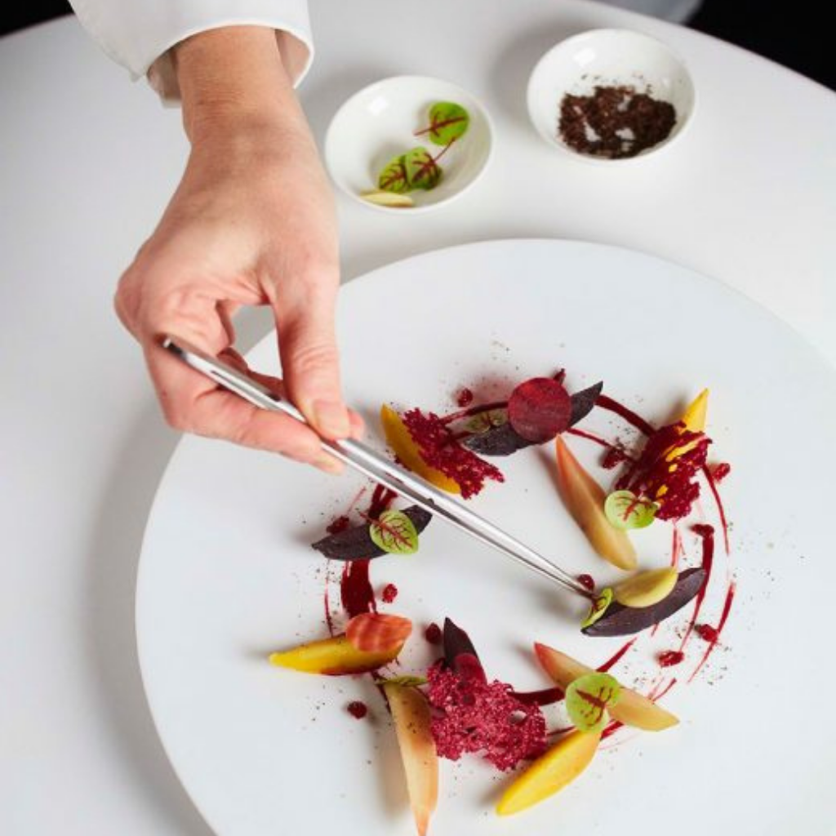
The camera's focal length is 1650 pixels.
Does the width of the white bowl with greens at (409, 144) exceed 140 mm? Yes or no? no
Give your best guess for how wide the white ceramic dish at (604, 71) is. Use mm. 76
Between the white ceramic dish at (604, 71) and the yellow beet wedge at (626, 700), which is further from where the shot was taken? white ceramic dish
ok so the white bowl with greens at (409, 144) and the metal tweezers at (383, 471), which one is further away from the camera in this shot white bowl with greens
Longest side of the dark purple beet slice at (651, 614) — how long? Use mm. 53
